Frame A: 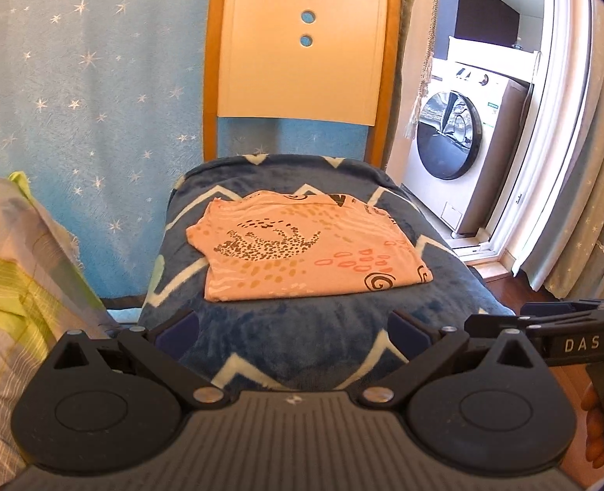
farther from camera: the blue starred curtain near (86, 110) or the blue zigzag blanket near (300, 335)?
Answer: the blue starred curtain
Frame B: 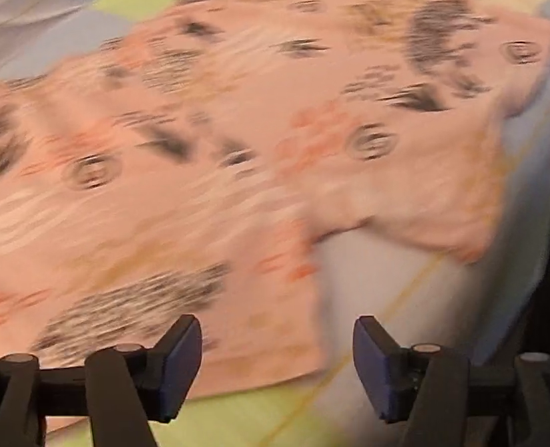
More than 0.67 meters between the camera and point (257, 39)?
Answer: no
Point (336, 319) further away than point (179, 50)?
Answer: no
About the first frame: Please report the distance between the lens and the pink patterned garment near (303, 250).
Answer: ~0.358 meters
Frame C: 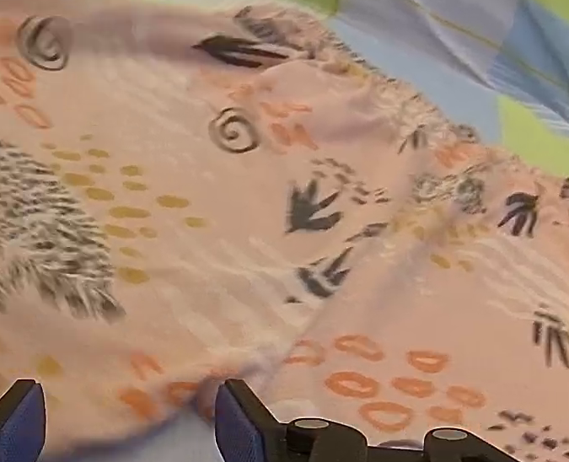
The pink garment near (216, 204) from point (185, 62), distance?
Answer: ~0.127 meters
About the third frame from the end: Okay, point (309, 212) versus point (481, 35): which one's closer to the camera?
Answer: point (309, 212)
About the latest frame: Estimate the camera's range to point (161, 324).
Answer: ~0.215 meters
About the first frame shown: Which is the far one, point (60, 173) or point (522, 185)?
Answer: point (522, 185)
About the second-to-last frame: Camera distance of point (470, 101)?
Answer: ~0.334 meters
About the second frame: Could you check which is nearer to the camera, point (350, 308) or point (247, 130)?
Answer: point (350, 308)
